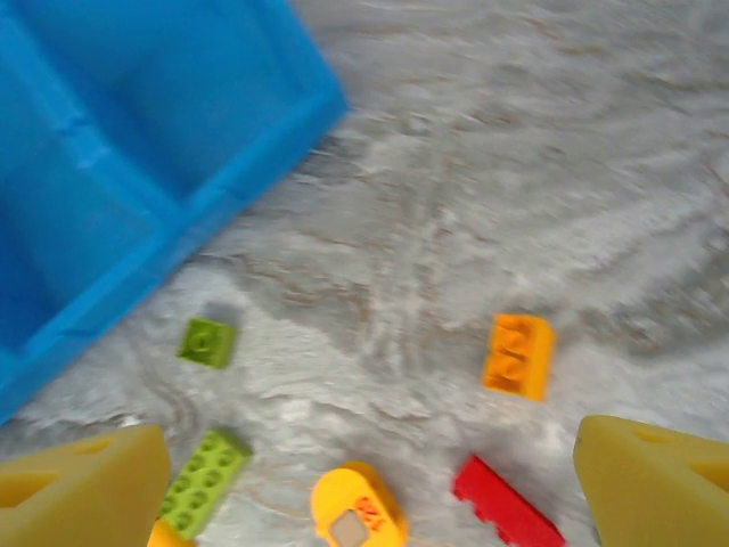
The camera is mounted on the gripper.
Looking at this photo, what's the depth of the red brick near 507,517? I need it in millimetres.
241 millimetres
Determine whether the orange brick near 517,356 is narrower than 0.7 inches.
no
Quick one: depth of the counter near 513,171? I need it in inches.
12.8 inches
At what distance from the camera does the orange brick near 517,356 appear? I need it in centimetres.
26.8 centimetres
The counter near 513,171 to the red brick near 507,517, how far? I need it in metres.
0.227 metres
